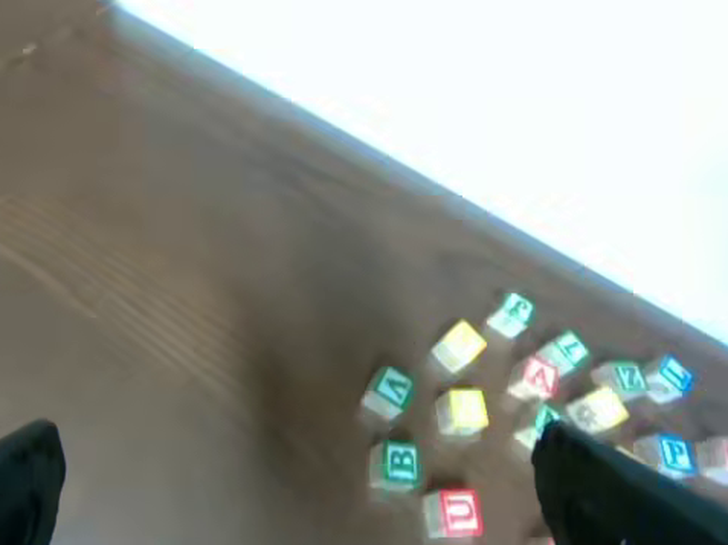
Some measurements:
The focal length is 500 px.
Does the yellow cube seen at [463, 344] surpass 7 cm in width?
Nope.
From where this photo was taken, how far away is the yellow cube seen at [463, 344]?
43.8 cm.
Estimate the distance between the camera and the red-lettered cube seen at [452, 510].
36.2 cm.
